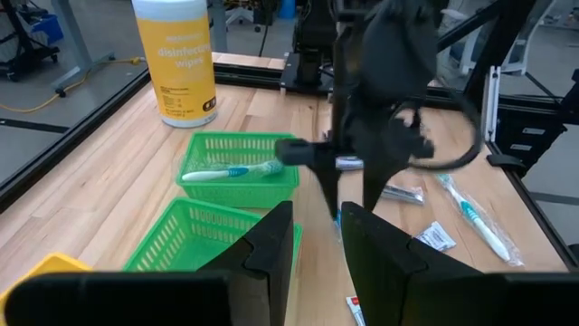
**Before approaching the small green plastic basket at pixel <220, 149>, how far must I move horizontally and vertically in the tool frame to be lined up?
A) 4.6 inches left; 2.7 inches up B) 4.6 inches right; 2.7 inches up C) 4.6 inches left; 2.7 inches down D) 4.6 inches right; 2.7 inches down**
C) 4.6 inches left; 2.7 inches down

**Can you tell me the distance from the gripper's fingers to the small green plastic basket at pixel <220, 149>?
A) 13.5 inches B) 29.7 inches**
A) 13.5 inches

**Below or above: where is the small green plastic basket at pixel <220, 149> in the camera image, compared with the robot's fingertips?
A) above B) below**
A) above

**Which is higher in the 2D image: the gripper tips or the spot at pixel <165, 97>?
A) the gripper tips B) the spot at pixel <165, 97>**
B) the spot at pixel <165, 97>

